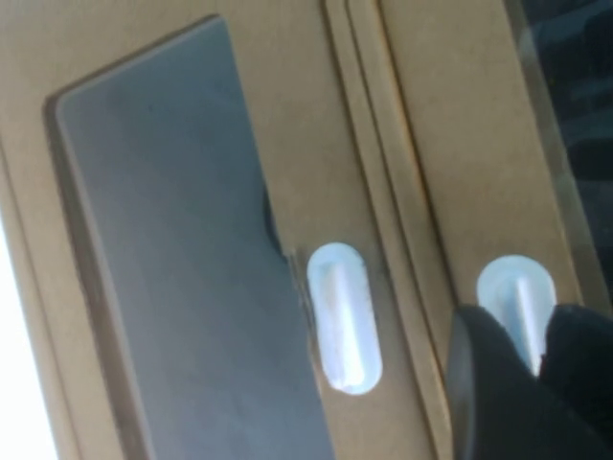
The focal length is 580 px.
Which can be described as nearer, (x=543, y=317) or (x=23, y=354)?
(x=543, y=317)

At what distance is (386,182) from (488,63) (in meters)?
0.031

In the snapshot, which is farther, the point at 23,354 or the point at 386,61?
the point at 23,354

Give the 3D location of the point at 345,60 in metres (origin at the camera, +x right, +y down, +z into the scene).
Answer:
(0.010, -0.039, 0.128)

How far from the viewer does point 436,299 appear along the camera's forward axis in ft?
0.410

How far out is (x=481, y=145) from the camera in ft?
0.389

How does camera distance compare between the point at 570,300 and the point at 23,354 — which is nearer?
the point at 570,300

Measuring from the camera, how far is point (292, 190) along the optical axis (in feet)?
0.448

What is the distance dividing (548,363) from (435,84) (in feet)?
0.199

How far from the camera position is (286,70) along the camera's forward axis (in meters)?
0.134

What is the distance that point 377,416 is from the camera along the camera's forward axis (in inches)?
5.22

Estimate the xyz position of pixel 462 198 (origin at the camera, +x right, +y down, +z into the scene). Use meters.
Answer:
(0.034, -0.008, 0.121)

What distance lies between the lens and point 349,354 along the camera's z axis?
0.434 feet

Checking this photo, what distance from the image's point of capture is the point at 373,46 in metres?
0.125

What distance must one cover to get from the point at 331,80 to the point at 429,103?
0.074 ft

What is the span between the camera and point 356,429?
0.135 meters

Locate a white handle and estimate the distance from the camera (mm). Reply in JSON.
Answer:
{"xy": [517, 282], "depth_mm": 117}

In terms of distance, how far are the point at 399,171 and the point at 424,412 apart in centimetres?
5.3
